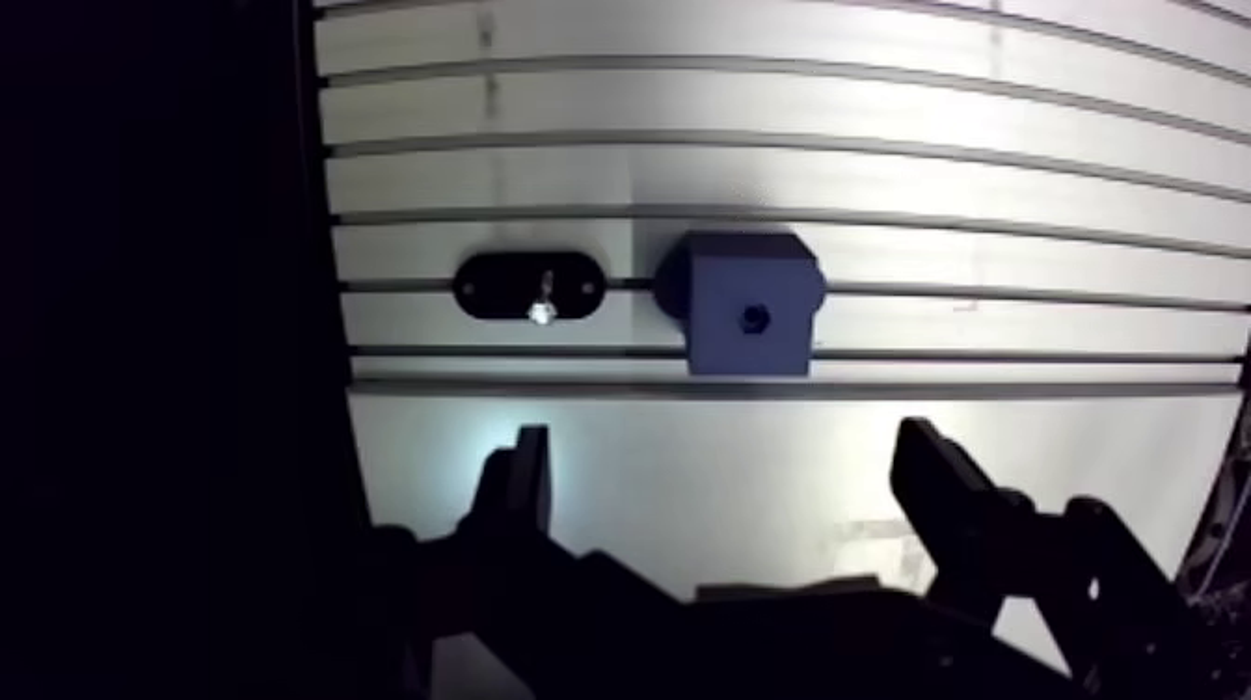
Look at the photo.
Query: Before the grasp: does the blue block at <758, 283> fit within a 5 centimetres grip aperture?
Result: No.
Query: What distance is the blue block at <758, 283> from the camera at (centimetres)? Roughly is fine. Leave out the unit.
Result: 41
